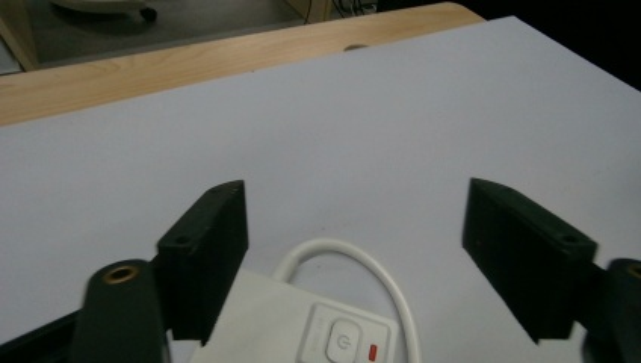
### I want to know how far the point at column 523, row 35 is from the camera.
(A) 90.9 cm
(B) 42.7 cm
B

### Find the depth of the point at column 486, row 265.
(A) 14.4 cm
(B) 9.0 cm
B

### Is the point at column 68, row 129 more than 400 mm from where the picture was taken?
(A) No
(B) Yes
A

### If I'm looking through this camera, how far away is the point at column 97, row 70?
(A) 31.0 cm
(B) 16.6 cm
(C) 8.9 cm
A

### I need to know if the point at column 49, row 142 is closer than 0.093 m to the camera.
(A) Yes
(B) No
B

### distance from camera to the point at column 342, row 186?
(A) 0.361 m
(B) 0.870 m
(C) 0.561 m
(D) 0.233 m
D

